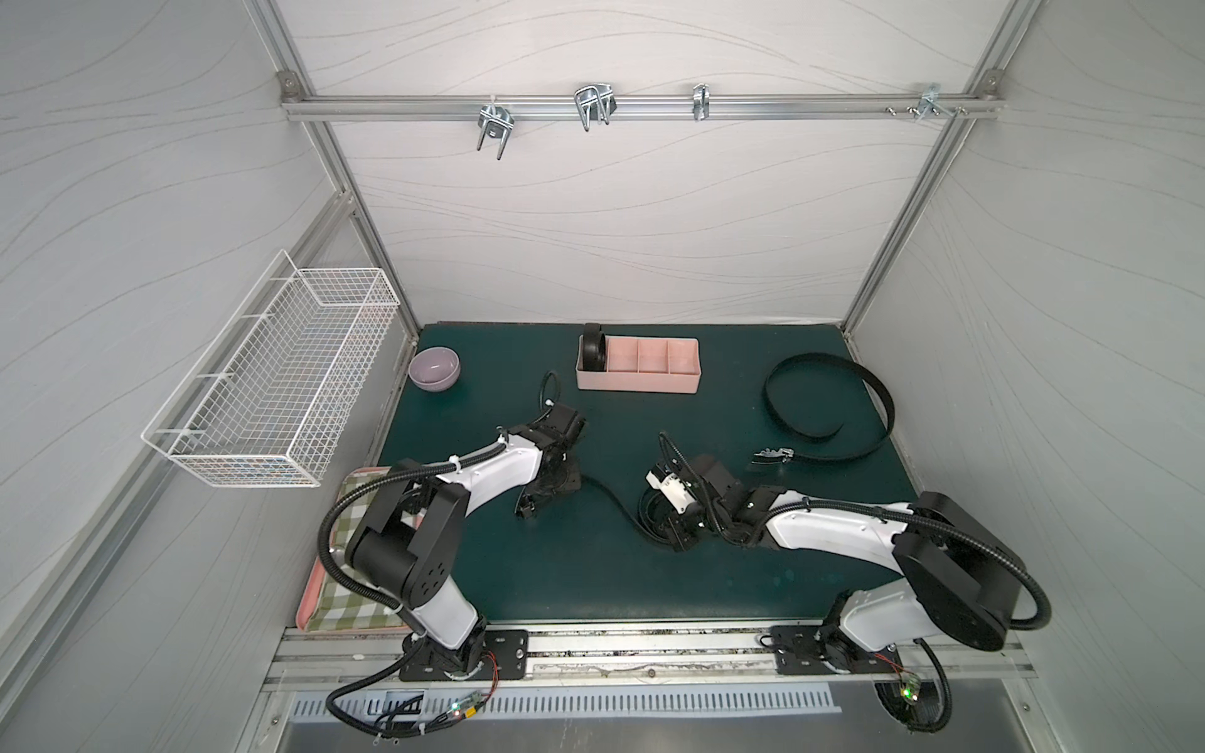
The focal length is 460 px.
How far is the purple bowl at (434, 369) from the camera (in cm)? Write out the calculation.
Edge pixels: (409, 369), (459, 369)
True size ≈ 12.3 cm
Size in the image = 459 - 409 = 50 px
Distance from the camera = focal length * true size / size in the image = 460 * 12.3 / 50 = 113.2 cm
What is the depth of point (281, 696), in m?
0.71
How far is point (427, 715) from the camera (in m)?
0.70
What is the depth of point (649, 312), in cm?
123.4
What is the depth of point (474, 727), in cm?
69.4
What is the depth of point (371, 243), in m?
1.03
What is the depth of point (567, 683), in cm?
73.0
